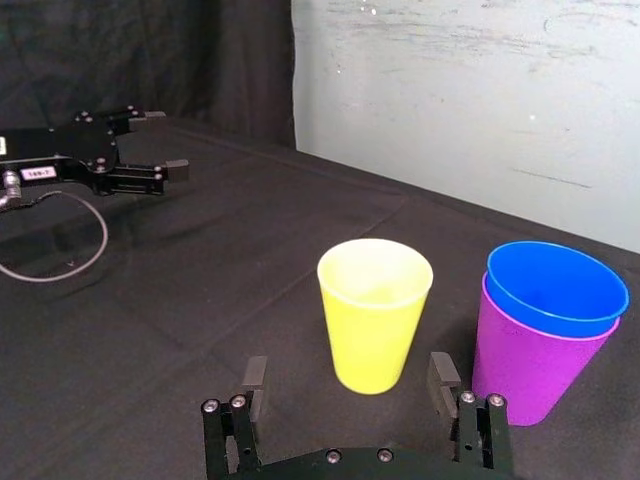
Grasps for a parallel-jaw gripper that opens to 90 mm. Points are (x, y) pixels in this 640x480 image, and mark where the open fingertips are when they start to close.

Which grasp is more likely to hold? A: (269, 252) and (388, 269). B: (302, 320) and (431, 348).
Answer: B

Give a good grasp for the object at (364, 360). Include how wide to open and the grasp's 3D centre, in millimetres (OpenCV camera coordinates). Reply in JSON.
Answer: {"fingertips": [[301, 302], [444, 316]], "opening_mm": 85, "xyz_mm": [28, 38, 235]}

